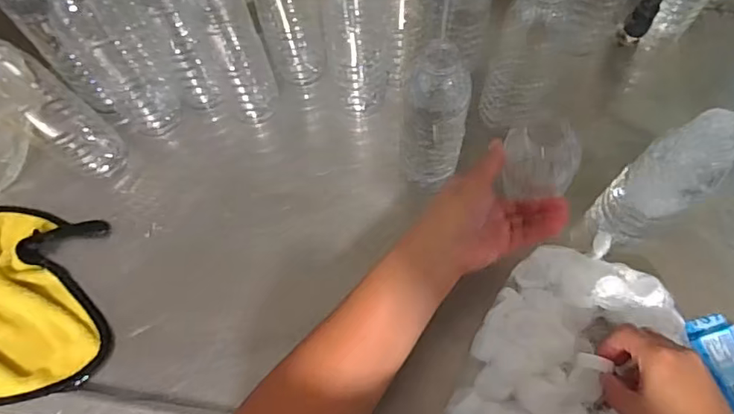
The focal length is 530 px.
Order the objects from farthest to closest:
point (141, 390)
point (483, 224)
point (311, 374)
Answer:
1. point (141, 390)
2. point (483, 224)
3. point (311, 374)

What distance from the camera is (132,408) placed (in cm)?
51.7

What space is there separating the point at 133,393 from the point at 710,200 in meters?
0.62

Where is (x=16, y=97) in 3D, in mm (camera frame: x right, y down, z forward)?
(-355, -112, 562)

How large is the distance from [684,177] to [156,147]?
550 mm

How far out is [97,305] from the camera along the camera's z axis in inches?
21.98

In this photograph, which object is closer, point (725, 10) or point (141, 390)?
point (141, 390)

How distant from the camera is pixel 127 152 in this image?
0.63 meters

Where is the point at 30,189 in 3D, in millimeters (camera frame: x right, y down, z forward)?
(-374, -20, 619)

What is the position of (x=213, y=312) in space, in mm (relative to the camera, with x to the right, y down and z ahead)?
(-156, 108, 560)

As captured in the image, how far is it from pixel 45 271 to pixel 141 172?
0.14m

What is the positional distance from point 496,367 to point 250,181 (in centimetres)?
32.8

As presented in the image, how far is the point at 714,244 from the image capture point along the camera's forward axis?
1.777 feet

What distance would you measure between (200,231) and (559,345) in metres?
0.39

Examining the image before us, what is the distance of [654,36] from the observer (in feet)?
2.08

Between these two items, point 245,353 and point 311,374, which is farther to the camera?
point 245,353

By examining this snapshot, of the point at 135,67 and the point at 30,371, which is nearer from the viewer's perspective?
the point at 30,371

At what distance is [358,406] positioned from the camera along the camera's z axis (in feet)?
1.20

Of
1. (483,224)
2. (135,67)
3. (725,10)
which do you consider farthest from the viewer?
(725,10)

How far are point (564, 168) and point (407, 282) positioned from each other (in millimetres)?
149

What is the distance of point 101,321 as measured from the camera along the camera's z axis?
553 millimetres

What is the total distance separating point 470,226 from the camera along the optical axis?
407mm

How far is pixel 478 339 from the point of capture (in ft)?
1.64
